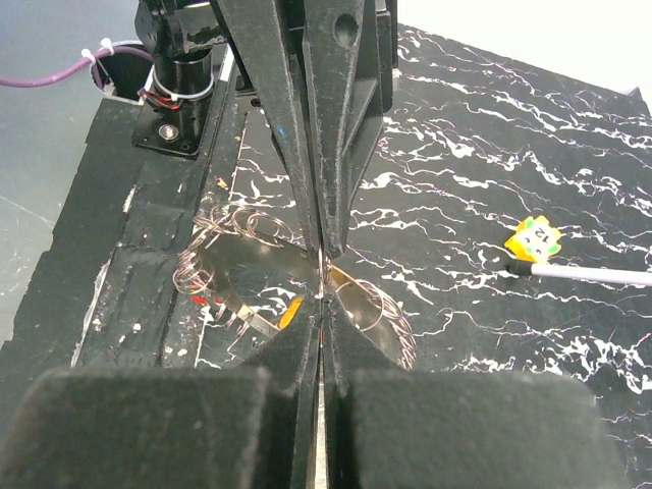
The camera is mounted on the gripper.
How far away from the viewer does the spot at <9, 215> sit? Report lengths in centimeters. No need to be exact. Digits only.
36
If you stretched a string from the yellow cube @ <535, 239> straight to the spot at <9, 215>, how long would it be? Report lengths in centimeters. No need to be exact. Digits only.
57
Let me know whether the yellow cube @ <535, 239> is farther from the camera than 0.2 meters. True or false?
true
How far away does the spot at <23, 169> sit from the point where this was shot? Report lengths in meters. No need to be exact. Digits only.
0.38
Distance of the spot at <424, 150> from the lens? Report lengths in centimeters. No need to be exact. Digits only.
53
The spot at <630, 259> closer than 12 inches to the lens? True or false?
false
